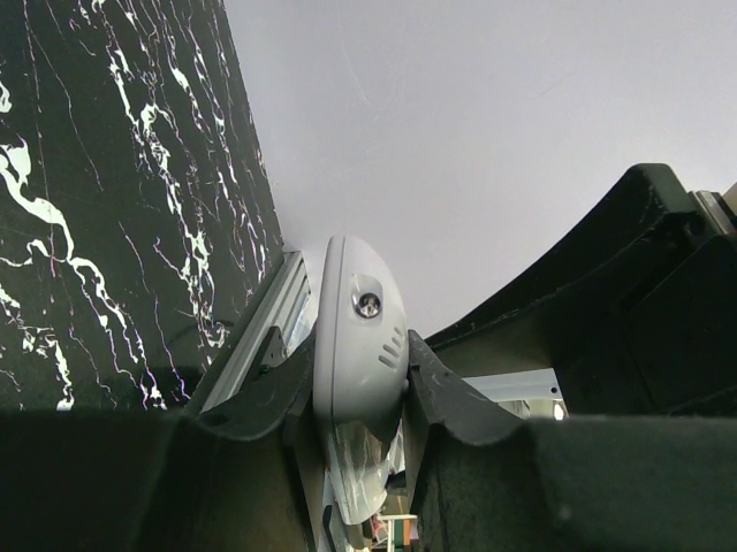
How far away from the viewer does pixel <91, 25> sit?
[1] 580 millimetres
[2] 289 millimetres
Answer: 2
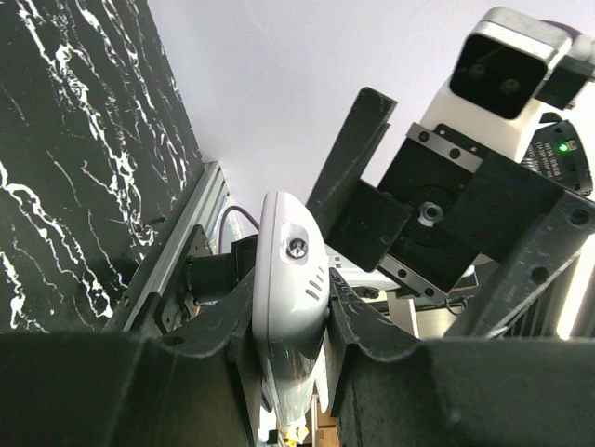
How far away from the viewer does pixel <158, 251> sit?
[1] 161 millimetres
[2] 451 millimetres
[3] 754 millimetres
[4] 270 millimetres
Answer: 2
